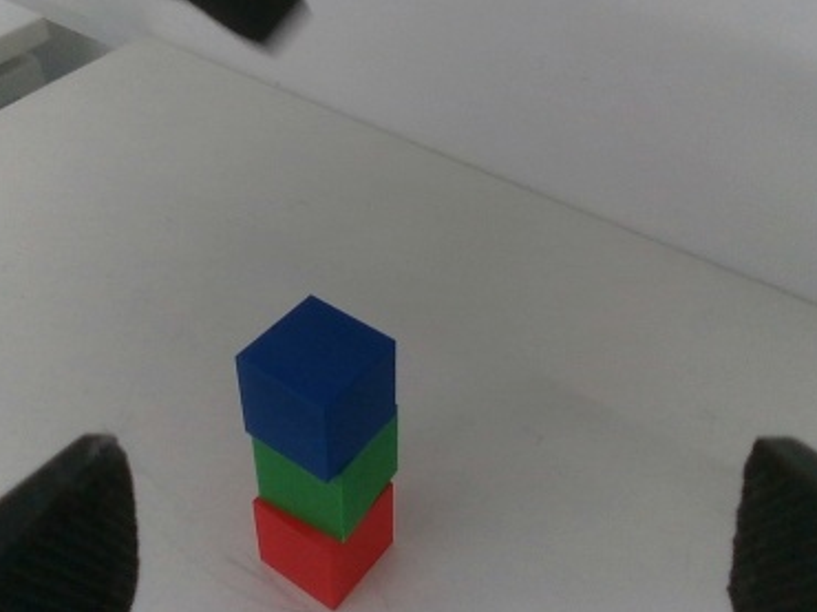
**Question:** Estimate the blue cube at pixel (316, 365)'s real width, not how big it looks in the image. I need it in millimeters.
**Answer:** 71 mm.

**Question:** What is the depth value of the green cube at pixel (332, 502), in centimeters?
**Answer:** 44.9 cm.

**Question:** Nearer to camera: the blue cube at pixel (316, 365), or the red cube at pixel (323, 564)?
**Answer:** The blue cube.

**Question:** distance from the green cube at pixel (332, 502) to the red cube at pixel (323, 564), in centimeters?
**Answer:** 5.0 cm.

